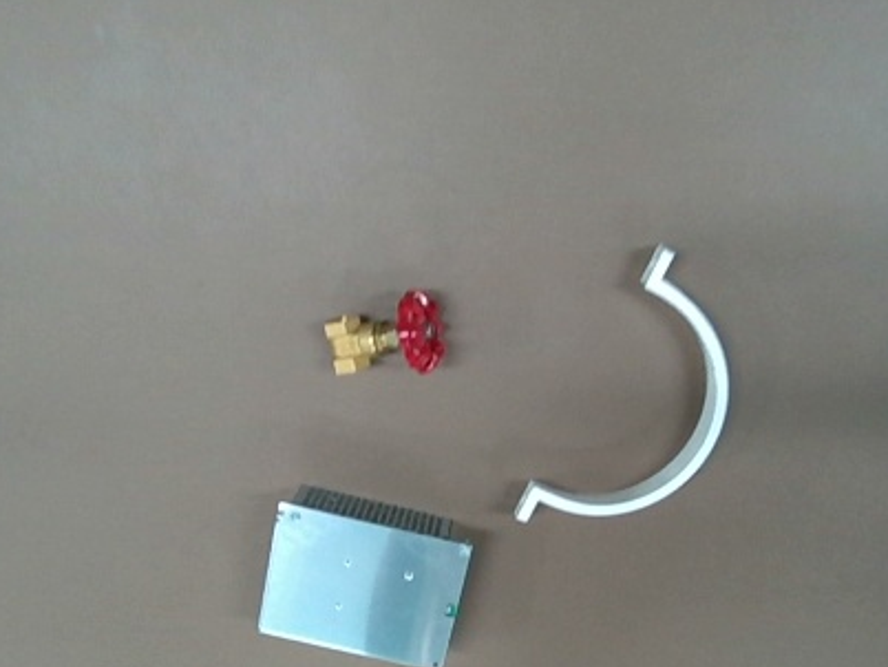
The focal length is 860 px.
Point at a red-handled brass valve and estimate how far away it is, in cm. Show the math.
Location: (356, 339)
Edges: (325, 333), (442, 330)
Size in pixels = √((442 − 325)² + (333 − 330)²) = 117 px
Actual size ≈ 7.5 cm
Depth = focal length × actual size / size in pixels = 860 × 7.5 / 117 = 55.1 cm
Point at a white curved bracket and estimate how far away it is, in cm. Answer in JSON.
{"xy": [597, 504], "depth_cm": 56.7}
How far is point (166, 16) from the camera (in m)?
0.523
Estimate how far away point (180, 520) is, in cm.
60.9
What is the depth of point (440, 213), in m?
0.545
